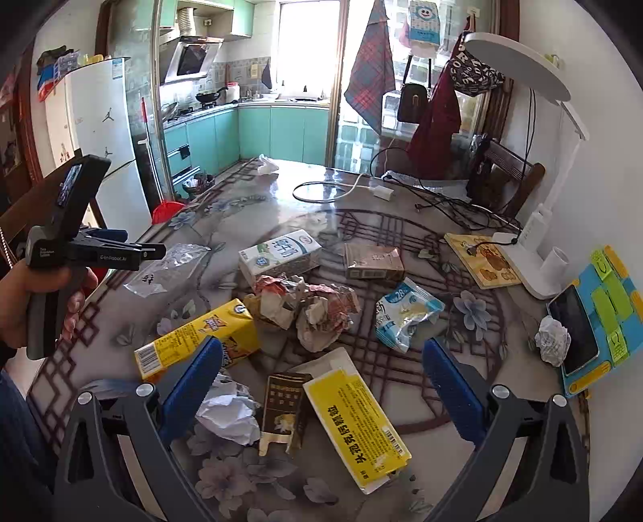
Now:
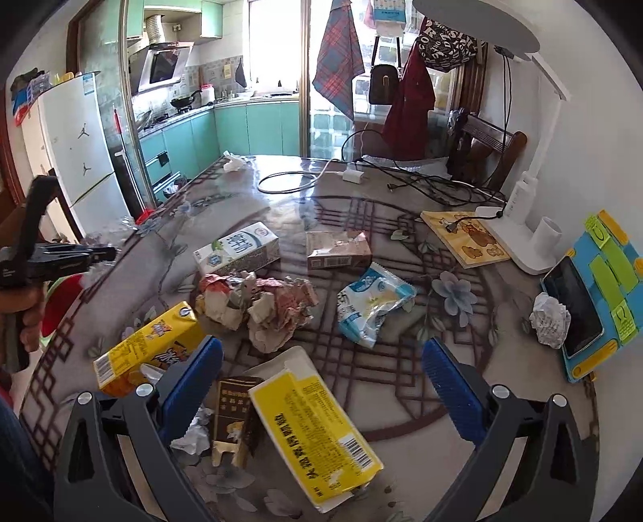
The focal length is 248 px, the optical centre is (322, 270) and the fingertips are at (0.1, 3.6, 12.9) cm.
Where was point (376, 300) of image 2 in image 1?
[407, 311]
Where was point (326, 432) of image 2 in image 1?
[374, 421]
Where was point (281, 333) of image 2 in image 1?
[328, 335]
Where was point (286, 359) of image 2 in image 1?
[331, 358]
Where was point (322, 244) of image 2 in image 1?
[360, 256]
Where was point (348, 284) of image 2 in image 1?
[383, 295]
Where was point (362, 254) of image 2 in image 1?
[396, 269]
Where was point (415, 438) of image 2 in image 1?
[437, 433]
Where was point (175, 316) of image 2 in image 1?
[229, 312]
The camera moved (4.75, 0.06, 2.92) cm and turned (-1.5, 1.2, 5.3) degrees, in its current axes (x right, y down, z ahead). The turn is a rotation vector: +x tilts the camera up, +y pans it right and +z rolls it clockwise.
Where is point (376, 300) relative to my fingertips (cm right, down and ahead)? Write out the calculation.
Match in image 1: (407, 311)
Lens distortion: too large to triangulate
Depth ≈ 28.5 cm
Right of the camera = (x - centre x) × depth / focal length = (376 - 322) × 28.5 / 248 = 6.2 cm
Down from the camera = (y - centre y) × depth / focal length = (300 - 270) × 28.5 / 248 = 3.4 cm
Offset = (right, down, depth) - fingertips = (6.2, 3.4, 28.5) - (0.1, 3.6, 12.9) = (6.1, -0.2, 15.6) cm
Between the fingers? no
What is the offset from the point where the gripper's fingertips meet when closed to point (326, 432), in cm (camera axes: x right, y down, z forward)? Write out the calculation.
Match in image 1: (374, 421)
Lens distortion: too large to triangulate
Depth ≈ 15.0 cm
Right of the camera ≈ 0.3 cm
Down from the camera ≈ 11.5 cm
Offset = (right, down, depth) - fingertips = (0.3, 11.5, 15.0) - (0.1, 3.6, 12.9) = (0.2, 7.9, 2.1) cm
Between the fingers? no
